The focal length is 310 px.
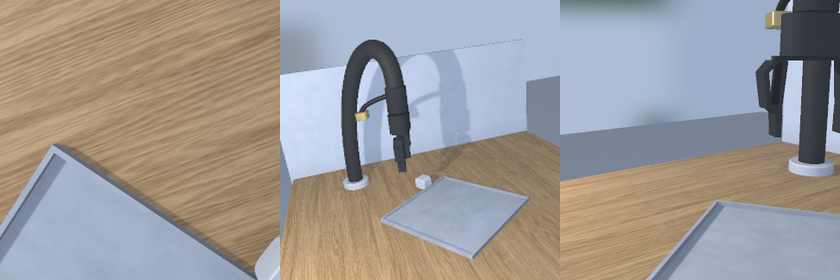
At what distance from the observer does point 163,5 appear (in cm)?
26.2

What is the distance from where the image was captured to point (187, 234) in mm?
270

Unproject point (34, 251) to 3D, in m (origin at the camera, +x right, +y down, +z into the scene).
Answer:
(-0.095, 0.102, 0.298)

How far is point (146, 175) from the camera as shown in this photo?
10.99 inches

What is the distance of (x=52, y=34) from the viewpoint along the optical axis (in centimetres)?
27.8

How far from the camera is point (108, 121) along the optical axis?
0.915 ft

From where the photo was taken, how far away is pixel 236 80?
0.852 ft

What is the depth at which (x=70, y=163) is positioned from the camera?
0.907ft

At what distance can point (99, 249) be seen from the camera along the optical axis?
0.948ft

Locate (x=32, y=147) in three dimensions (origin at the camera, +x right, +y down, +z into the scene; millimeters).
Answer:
(-94, 7, 291)

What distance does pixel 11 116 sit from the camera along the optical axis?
11.44 inches
